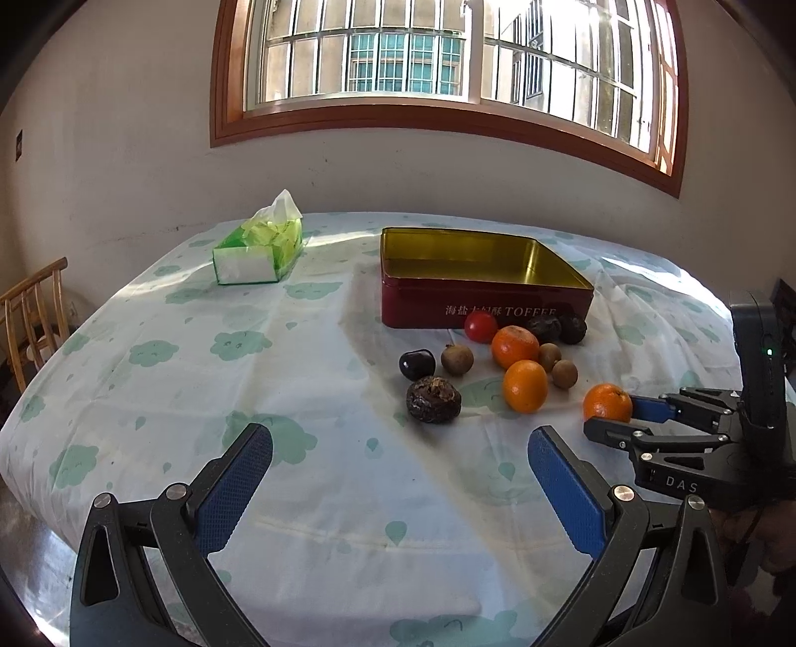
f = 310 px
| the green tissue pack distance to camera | 34.1 centimetres |
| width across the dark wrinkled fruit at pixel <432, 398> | 3.6 centimetres |
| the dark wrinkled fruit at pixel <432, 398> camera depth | 19.4 centimetres |
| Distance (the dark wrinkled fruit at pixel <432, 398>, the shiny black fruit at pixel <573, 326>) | 18.3 centimetres |
